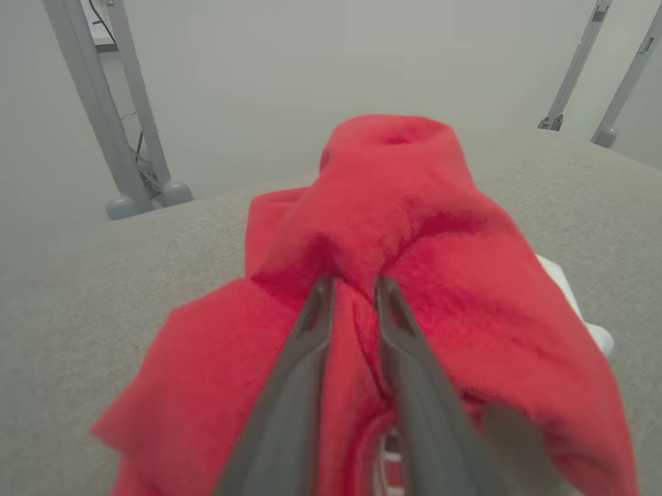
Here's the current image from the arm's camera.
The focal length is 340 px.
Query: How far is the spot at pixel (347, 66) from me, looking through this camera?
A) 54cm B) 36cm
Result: A)
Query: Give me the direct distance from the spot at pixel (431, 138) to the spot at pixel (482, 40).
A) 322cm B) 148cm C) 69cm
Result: C)
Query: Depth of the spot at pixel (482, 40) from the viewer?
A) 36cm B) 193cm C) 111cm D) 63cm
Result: D)
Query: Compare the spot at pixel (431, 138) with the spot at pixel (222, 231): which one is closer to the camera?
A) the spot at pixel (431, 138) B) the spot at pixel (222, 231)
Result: A)
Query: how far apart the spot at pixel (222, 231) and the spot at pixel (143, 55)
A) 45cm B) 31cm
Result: B)
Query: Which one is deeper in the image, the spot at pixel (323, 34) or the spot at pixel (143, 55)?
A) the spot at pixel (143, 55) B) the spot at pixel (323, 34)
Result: B)
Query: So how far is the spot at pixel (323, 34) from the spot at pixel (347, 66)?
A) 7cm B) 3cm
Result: A)
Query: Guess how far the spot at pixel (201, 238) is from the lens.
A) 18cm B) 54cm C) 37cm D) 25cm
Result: D)
